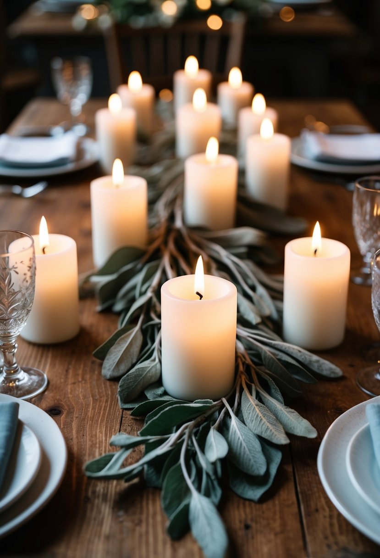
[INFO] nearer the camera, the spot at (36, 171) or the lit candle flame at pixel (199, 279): The lit candle flame at pixel (199, 279).
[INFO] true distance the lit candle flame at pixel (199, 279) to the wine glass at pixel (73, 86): 106.4 centimetres.
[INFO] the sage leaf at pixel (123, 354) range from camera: 104.8 centimetres.
